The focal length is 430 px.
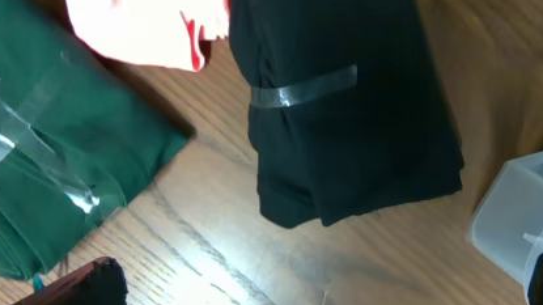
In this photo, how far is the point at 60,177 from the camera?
288mm

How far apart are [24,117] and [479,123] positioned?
31.5 cm

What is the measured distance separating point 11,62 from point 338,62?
21.2cm

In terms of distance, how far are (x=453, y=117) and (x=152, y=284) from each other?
0.253 meters

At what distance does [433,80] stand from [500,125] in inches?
2.85

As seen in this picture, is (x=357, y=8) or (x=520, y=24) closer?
(x=357, y=8)

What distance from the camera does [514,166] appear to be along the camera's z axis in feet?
0.977

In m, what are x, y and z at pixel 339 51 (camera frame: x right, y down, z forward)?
(0.045, -0.066, 0.271)

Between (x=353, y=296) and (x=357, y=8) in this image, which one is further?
(x=353, y=296)

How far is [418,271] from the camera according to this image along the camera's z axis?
30.6 cm

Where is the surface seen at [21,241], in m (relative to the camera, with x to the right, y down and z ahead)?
(-0.154, 0.055, 0.285)

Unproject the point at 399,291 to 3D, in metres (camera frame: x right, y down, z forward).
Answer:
(0.094, 0.101, 0.307)

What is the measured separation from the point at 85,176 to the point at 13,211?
4.8 centimetres

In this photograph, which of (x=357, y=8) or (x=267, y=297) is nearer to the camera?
(x=357, y=8)

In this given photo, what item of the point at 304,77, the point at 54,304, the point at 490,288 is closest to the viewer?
the point at 54,304

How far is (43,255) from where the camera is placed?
28.4cm

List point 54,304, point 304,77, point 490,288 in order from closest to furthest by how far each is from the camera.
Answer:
point 54,304 → point 304,77 → point 490,288

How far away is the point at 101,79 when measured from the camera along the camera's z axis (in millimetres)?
299

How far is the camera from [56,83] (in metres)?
0.293

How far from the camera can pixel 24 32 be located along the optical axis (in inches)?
11.53

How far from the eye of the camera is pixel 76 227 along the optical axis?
0.291m

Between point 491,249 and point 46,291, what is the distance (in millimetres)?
297

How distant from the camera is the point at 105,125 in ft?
0.947
